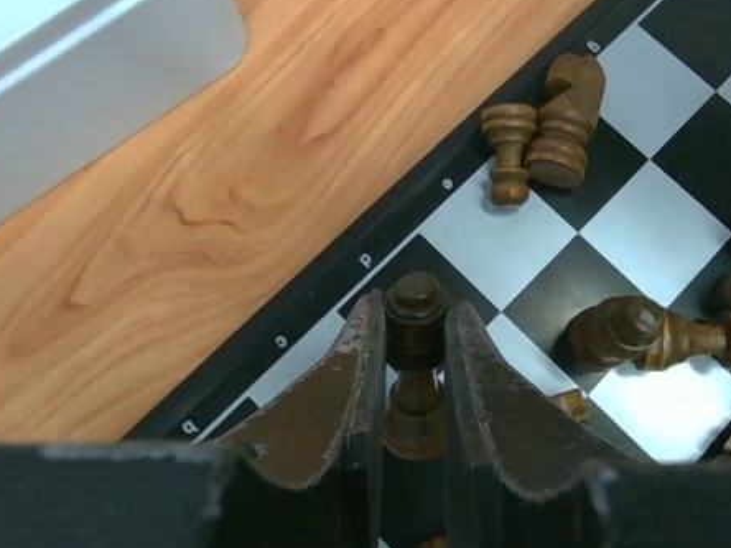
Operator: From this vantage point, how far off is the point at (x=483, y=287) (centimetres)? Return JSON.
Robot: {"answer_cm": 19.4}
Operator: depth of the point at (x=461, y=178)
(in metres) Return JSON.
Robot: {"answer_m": 0.201}
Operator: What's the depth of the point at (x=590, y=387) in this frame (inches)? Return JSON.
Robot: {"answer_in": 7.3}
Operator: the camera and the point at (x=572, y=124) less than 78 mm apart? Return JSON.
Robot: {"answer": false}
